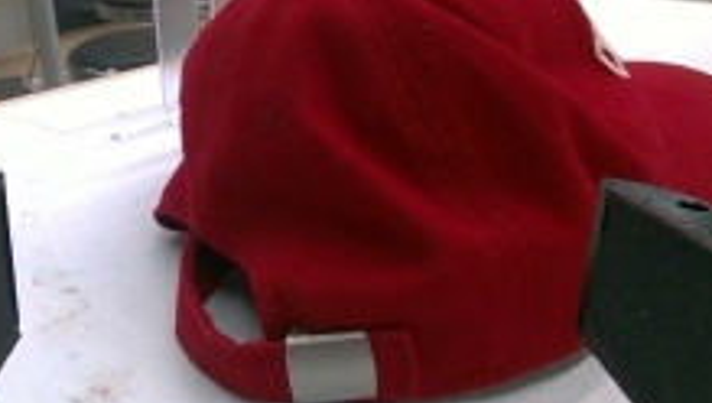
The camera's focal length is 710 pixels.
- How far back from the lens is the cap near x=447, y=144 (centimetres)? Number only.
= 19.3
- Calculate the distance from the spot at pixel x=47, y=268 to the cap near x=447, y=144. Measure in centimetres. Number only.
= 14.9
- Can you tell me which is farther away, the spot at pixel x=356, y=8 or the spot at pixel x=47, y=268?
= spot at pixel x=47, y=268
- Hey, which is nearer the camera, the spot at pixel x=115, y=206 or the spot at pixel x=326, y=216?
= spot at pixel x=326, y=216
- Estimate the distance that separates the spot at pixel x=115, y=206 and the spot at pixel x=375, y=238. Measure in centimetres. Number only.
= 14.5
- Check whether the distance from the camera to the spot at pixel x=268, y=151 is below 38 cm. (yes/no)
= Yes
